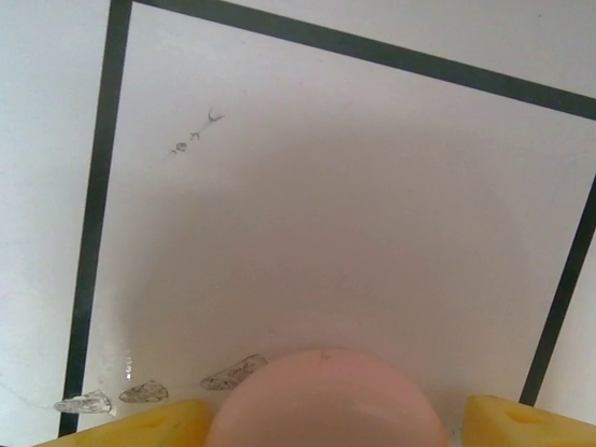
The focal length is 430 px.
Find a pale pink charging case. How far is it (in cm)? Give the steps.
Position in the image: (327, 433)
Endpoints: (210, 432), (444, 432)
Apparent span = 444 − 210 = 234 px
Actual span ≈ 4.5 cm
Depth = focal length × actual span ÷ apparent span = 430 × 4.5 ÷ 234 = 8.3 cm
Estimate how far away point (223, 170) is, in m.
0.08
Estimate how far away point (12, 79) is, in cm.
7.9
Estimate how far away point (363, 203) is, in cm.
8.6
